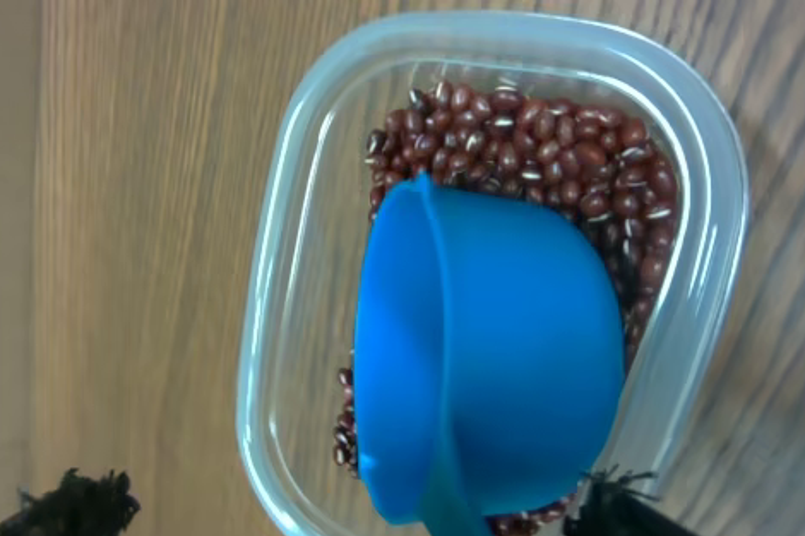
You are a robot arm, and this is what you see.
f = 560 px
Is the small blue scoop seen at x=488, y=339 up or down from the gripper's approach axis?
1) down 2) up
2) up

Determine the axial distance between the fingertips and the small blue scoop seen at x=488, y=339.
0.022 metres

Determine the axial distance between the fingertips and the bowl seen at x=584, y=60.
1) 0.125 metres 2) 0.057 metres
2) 0.057 metres

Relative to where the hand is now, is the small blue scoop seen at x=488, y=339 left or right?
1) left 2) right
2) right

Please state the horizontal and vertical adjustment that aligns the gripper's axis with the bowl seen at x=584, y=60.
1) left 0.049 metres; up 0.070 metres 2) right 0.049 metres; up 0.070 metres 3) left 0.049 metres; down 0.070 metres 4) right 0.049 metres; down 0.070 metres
2) right 0.049 metres; up 0.070 metres

